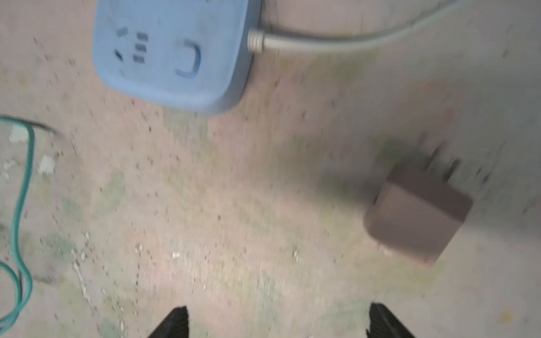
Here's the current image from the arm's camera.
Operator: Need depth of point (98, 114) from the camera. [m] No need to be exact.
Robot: 0.20 m.
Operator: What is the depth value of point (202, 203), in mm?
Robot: 191 mm.
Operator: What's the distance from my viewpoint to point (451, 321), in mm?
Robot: 164 mm.
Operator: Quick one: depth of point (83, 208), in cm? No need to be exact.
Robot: 21 cm.
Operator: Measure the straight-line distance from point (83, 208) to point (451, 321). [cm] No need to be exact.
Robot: 28 cm.
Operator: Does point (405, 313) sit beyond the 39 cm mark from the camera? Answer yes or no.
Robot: No.
